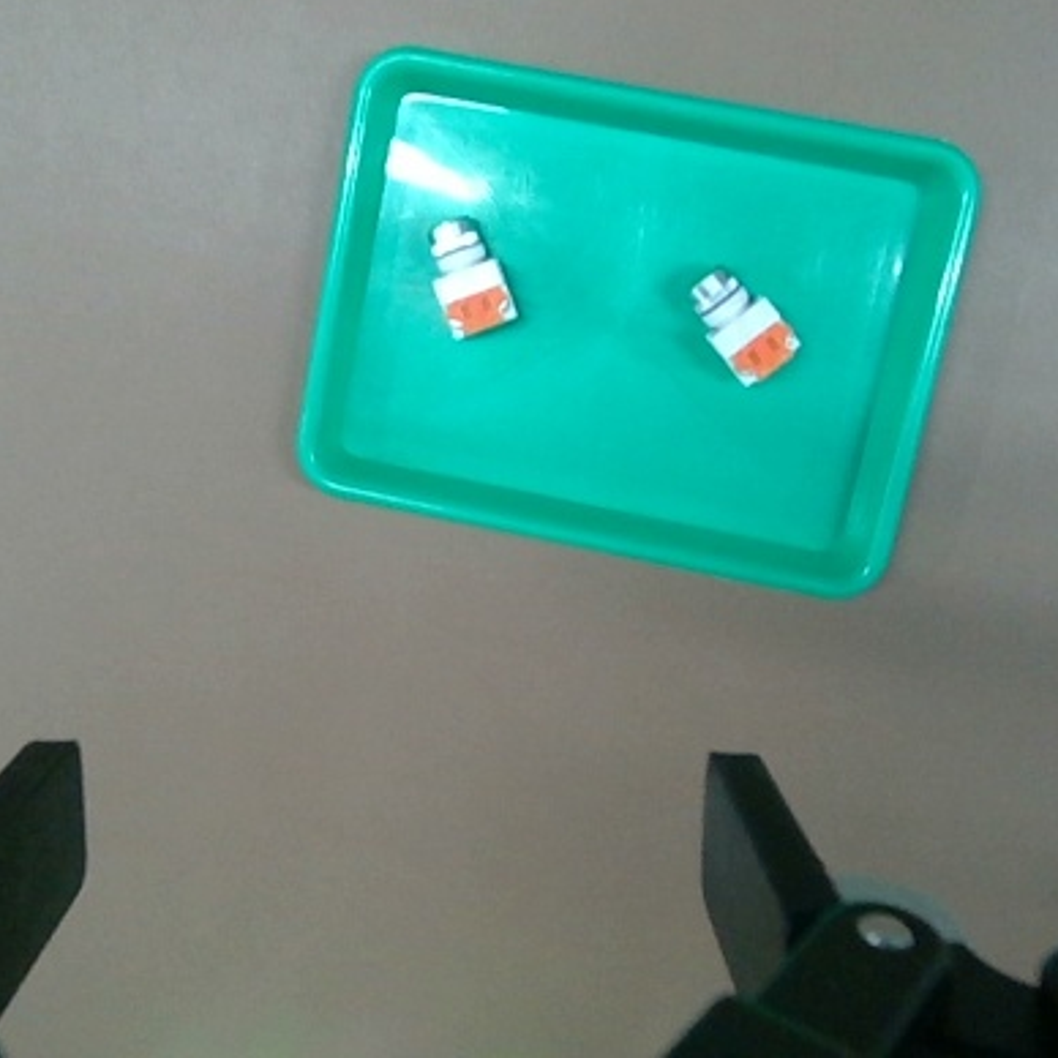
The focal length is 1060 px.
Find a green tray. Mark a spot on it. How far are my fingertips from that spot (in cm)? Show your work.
Where the fingertips would meet: pixel (394, 814), depth ~ 16.4 cm
Green tray: pixel (590, 424), depth ~ 61.3 cm
Ahead = object depth - fingertip depth = 61.3 - 16.4 = 44.9 cm
Right of the fingertips ~ 8.5 cm
Down from the fingertips ~ -5.7 cm
Total distance = sqrt(ahead**2 + right**2 + down**2) = sqrt(44.9**2 + 8.5**2 + (-5.7)**2) = 46.1 cm
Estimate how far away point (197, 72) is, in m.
0.604
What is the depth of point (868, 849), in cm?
63.5
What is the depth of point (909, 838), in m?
0.631
